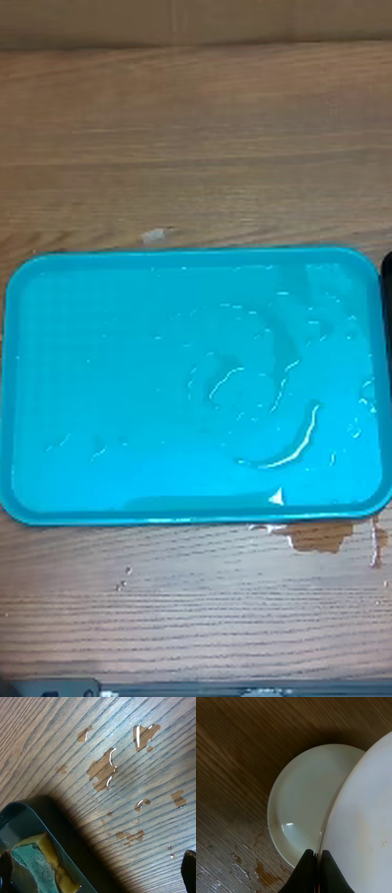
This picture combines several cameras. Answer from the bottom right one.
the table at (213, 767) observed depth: 24 centimeters
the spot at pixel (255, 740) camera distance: 25 centimeters
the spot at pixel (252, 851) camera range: 26 centimeters
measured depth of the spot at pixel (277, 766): 25 centimeters
